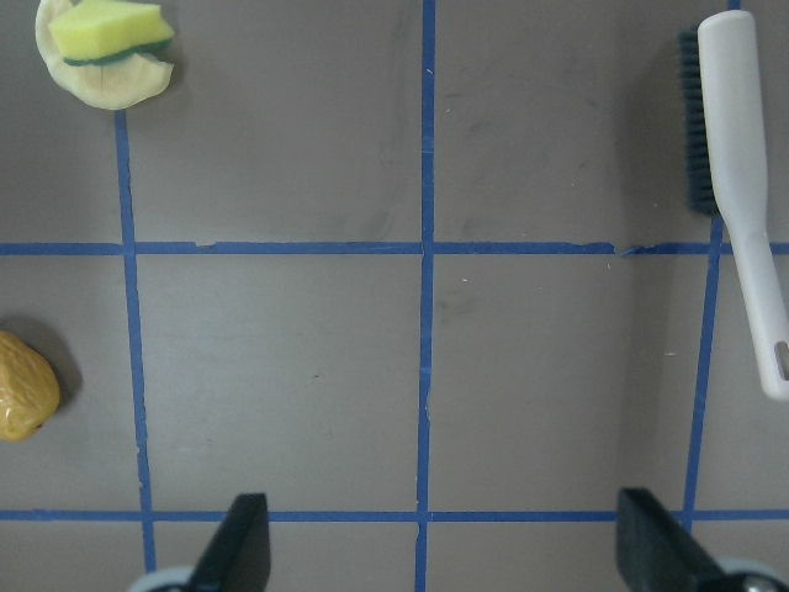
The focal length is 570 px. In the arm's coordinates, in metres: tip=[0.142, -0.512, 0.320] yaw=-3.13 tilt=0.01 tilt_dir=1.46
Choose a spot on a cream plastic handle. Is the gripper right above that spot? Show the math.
Cream plastic handle: pixel (727, 33)
Going straight down, the gripper lands at: (413, 324)
Offset right in the picture ≈ 0.218 m
Offset up in the picture ≈ 0.211 m
Picture right, in the arm's axes = (cos(yaw), sin(yaw)) = (cos(-3.13), sin(-3.13)) = (-1.000, -0.012)
Picture up, in the arm's axes = (-sin(yaw), cos(yaw)) = (0.012, -1.000)
Move = offset right × picture right + offset up × picture up = 0.218 × (-1.000, -0.012) + 0.211 × (0.012, -1.000) = (-0.215, -0.214) m
Target = tip + move = (0.142, -0.512) + (-0.215, -0.214) = (-0.073, -0.726) m
Length of the move = √((-0.215)² + (-0.214)²) = 0.303 m
Lined up (within 0.02 m)? 0.303 ≥ 0.02, so no
